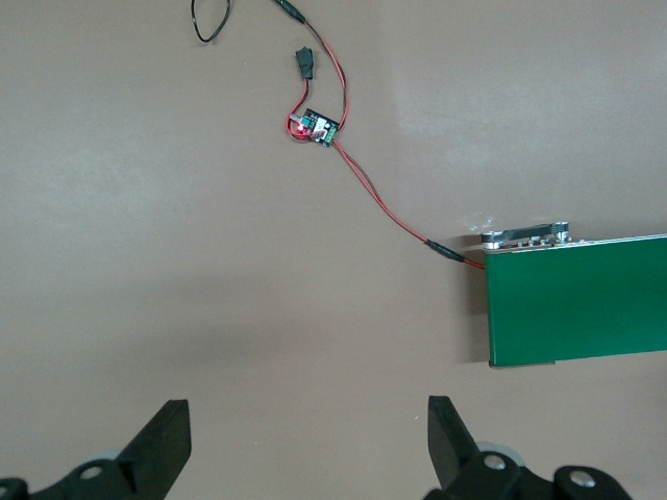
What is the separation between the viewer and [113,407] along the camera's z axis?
61.6 centimetres

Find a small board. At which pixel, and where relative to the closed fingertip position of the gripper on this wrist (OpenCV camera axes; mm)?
(313, 127), offset (-21, -233, 377)

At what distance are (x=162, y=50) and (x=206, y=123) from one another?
112 mm

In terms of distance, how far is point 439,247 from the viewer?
1.868 ft

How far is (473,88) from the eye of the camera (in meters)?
0.54

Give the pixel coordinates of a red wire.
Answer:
(386, 207)

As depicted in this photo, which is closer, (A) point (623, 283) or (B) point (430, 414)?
(B) point (430, 414)

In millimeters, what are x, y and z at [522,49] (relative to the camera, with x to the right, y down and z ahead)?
(247, -273, 532)

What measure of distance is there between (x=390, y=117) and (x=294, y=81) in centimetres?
13.8

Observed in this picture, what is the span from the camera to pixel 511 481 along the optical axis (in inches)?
3.83

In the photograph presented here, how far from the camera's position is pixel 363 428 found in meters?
0.61

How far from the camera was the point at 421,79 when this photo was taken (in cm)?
54.1

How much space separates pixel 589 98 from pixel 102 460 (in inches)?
25.50

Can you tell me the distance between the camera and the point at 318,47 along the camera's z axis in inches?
21.15

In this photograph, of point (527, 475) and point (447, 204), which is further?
point (447, 204)

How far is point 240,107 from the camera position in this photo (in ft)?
1.81

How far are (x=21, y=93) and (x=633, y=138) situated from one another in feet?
2.76

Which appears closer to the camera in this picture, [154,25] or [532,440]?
[154,25]

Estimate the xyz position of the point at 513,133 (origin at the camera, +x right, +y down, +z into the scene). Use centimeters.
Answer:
(24.1, -16.5, 54.8)
